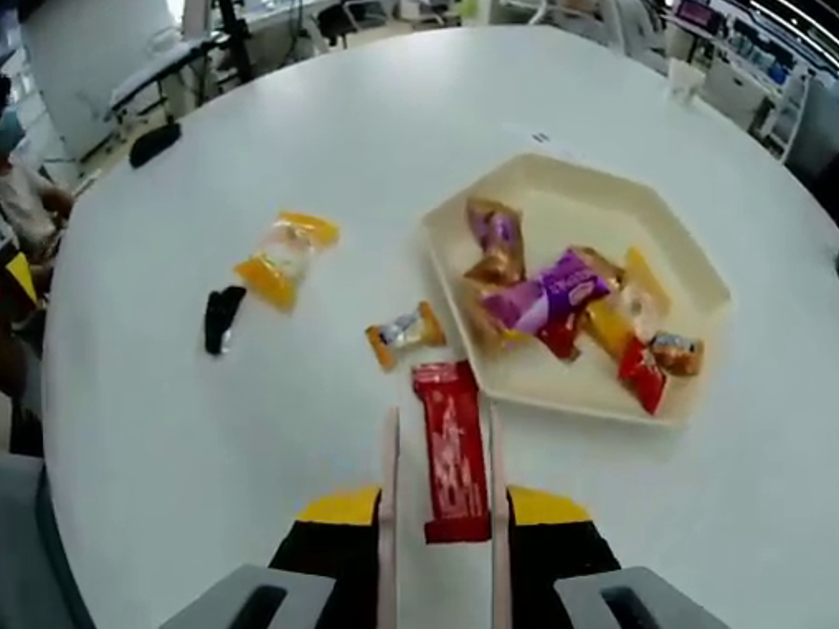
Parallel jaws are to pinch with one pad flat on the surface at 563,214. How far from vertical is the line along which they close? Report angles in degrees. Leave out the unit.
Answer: 3
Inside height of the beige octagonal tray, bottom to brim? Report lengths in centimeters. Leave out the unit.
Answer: 2.6
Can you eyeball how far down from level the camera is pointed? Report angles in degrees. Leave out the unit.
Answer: 59
